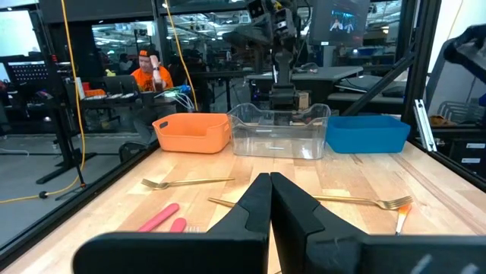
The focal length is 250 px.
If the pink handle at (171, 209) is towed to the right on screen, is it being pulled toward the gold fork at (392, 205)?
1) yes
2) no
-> 1) yes
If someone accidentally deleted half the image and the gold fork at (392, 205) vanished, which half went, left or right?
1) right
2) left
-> 1) right
